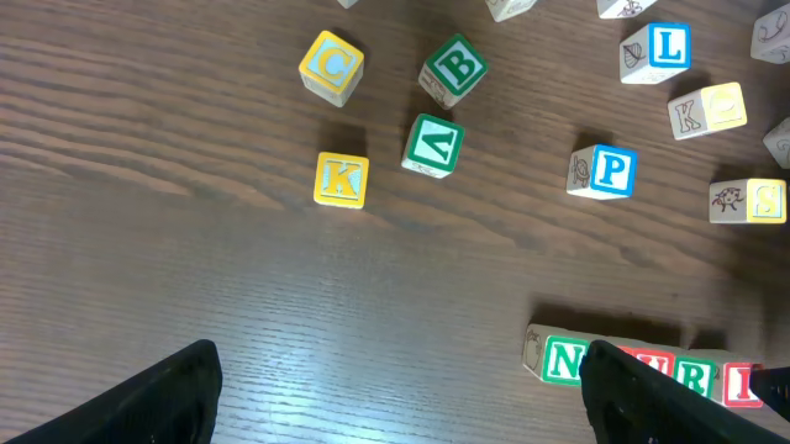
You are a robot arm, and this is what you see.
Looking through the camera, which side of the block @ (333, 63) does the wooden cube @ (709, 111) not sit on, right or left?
left

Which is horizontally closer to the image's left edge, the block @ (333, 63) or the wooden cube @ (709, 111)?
the block

